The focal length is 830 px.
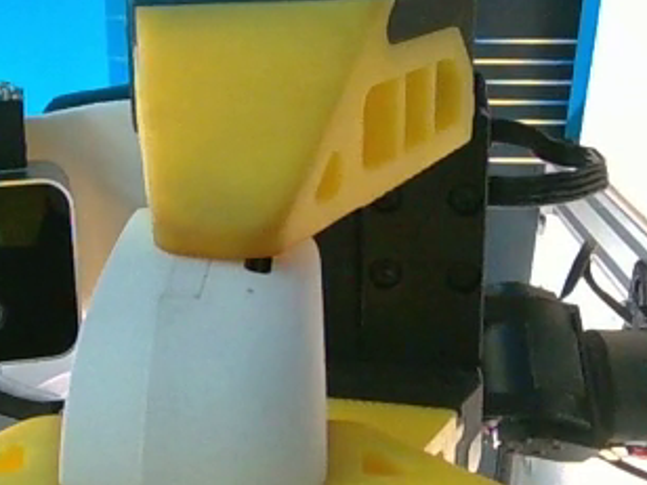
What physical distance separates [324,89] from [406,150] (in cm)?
2.2

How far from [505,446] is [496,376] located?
4.0 cm

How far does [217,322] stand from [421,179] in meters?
0.089

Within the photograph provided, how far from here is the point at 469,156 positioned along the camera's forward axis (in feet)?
0.542

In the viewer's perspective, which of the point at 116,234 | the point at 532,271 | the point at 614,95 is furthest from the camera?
the point at 532,271

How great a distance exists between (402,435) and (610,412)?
0.350 metres

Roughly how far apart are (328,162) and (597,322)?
2.035 ft

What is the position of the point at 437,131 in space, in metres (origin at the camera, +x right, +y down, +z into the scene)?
(0.016, -0.016, 0.118)

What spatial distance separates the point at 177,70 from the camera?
0.089 meters

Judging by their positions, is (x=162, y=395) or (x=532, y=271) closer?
(x=162, y=395)

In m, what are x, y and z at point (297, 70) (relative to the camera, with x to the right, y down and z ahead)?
(-0.003, -0.019, 0.090)

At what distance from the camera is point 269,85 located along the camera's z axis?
90mm

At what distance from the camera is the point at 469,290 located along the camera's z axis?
0.561 ft

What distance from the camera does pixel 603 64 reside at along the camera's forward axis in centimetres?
65.9

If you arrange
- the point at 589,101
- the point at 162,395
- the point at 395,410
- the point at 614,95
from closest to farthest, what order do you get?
1. the point at 162,395
2. the point at 395,410
3. the point at 614,95
4. the point at 589,101

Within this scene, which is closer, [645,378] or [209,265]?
[209,265]

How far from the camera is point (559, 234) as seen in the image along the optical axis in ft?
2.492

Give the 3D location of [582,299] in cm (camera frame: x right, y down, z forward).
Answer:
(20.5, 4.3, 70.7)

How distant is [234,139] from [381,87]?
2.1 cm

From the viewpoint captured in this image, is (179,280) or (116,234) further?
(116,234)

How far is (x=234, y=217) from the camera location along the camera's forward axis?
91 mm

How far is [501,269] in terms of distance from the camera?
828 millimetres

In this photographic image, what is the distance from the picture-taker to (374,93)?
10.0cm
